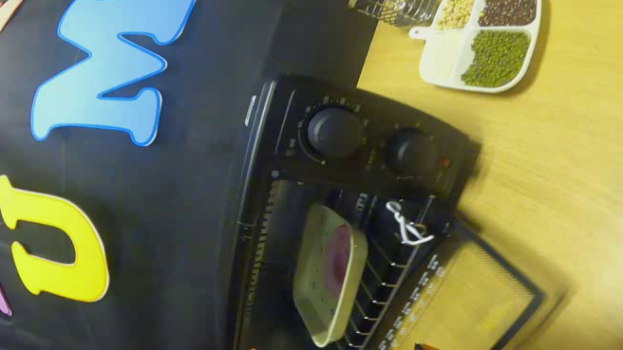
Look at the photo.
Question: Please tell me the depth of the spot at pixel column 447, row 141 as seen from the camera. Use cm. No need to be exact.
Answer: 23 cm.

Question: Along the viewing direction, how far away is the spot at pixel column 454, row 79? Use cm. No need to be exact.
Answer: 27 cm.

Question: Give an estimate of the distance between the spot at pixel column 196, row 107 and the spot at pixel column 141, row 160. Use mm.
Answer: 143 mm.

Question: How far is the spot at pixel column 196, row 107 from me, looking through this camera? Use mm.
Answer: 469 mm.

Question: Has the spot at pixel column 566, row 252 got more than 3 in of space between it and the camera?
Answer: Yep.

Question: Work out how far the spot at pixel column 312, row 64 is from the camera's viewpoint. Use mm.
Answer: 482 mm.

